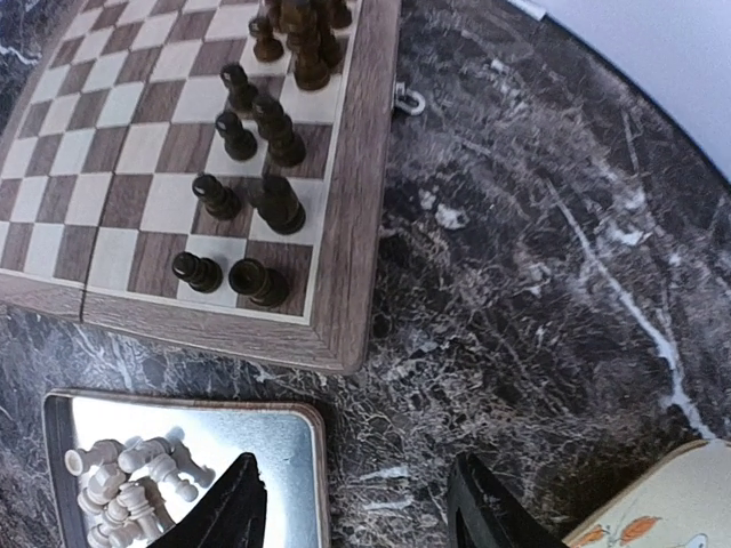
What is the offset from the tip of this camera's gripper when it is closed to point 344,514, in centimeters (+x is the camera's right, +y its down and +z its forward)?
(-0.6, 6.5, 7.3)

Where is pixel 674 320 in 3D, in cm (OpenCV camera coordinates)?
(18.4, 2.6, 17.3)

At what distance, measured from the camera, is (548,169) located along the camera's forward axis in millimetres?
194

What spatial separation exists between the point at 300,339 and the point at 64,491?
18.7 centimetres

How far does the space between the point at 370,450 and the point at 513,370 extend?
0.08 m

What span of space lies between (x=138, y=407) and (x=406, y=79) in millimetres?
238

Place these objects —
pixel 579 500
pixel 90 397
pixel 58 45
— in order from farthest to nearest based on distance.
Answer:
pixel 58 45 > pixel 90 397 > pixel 579 500

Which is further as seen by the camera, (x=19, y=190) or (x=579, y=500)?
(x=19, y=190)

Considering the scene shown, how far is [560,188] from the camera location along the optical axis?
19.1 cm

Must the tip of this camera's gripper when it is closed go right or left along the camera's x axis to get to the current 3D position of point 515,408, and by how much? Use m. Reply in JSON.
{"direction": "right", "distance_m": 0.077}

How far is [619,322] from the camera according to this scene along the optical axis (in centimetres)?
17.6

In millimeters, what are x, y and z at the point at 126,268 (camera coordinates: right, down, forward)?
(-112, -3, 170)

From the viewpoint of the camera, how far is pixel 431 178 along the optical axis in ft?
0.65

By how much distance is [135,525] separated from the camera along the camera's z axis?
0.16m

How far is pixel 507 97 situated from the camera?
0.670 feet

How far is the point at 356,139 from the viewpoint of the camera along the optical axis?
0.18m

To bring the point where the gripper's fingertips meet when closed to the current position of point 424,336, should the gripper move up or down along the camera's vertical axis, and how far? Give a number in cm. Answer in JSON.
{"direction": "up", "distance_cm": 2.3}

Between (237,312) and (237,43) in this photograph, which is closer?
(237,312)

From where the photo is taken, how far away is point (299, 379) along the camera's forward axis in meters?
0.18

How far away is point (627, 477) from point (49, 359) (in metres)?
0.35

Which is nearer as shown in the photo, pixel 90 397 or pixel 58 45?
pixel 90 397

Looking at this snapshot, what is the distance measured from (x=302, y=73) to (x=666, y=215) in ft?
0.74

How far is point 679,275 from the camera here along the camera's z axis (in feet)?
0.58

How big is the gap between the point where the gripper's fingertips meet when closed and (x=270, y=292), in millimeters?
82

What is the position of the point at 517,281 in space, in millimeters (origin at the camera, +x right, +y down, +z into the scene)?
(81, 3, 184)

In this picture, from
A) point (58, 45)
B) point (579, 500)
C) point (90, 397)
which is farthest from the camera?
point (58, 45)

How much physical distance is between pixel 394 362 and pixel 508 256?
0.08 meters
